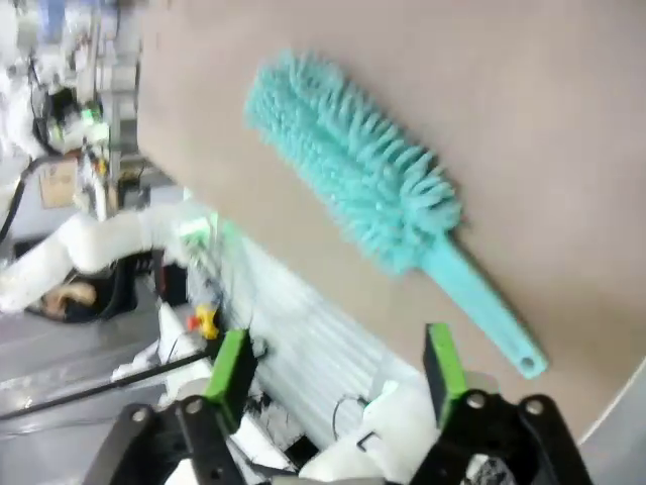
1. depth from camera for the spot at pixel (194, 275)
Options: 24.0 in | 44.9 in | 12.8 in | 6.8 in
44.9 in
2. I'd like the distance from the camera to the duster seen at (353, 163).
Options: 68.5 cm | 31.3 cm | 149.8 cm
31.3 cm
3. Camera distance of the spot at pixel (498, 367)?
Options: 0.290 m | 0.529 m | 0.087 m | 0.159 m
0.290 m
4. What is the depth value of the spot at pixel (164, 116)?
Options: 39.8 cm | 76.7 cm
76.7 cm
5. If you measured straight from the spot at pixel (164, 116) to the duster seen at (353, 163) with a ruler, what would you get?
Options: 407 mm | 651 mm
651 mm
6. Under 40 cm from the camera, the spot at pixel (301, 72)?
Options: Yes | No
Yes
